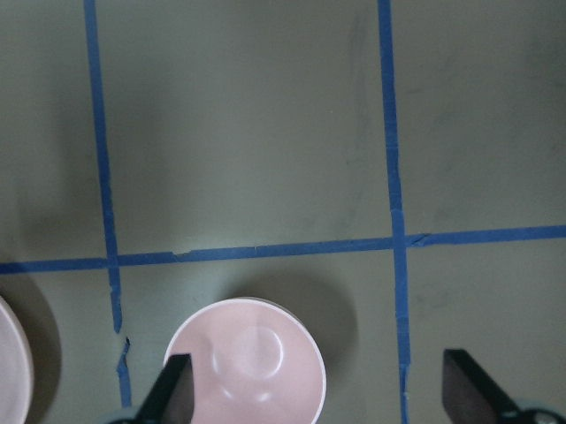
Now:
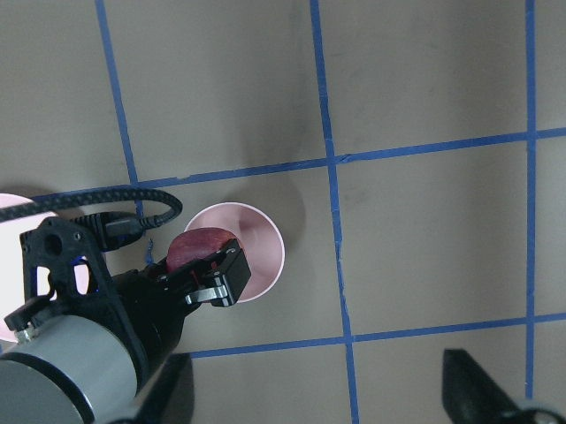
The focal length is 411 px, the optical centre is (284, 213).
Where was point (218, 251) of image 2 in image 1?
moved
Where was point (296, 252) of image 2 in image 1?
[339, 376]
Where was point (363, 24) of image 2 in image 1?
[454, 50]
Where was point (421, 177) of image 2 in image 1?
[537, 276]
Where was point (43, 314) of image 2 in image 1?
moved
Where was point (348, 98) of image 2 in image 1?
[429, 153]
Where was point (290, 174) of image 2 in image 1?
[337, 258]
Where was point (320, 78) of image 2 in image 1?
[388, 122]
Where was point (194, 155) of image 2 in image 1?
[198, 221]
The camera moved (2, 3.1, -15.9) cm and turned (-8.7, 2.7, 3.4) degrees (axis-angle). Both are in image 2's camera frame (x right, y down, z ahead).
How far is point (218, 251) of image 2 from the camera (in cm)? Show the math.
Match in image 1: it moved, so can't triangulate
Estimated depth ~ 35.5 cm
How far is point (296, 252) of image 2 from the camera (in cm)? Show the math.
Match in image 1: (339, 376)
Lens distortion: small
With the camera's turn undone = (339, 376) rotated by (8.7, -2.7, -3.4) degrees = (325, 304)
Parallax in y = 304 - 252 = 52 px
Pixels from centre = 304 - 213 = 91 px
Depth = (focal length * move down - pixels from centre * move ahead) / parallax = (411 * 3.1 - 91 * (-15.9)) / 52 = (1274.1 - (-1446.9)) / 52 = 2721 / 52 = 52.3 cm
